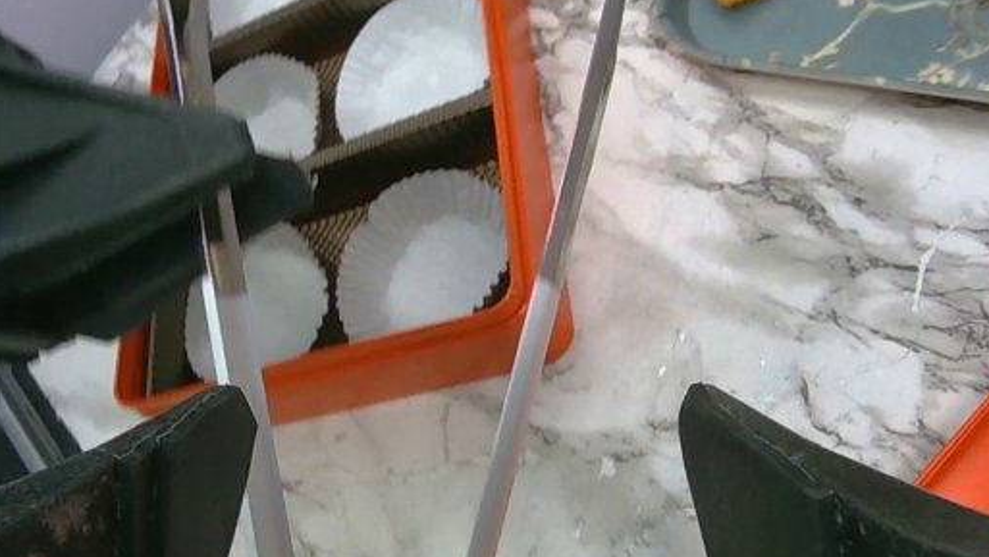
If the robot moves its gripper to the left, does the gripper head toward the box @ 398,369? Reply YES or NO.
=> YES
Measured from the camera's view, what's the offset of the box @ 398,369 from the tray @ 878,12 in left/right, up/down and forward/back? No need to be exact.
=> left 20cm, down 15cm and forward 0cm
